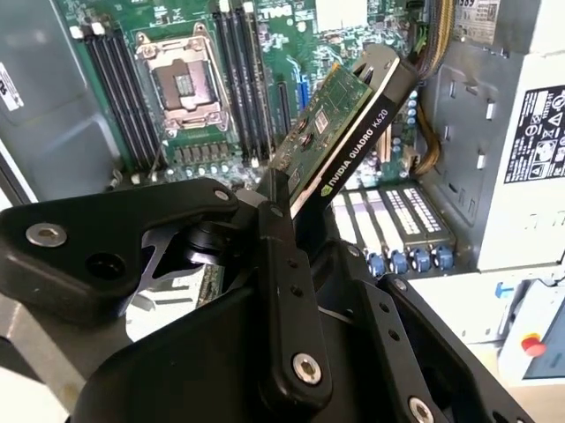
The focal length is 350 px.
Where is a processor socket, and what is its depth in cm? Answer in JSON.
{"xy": [181, 63], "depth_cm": 33.2}
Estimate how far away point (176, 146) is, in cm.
37.9
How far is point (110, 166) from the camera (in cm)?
37.0
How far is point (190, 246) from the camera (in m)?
0.10
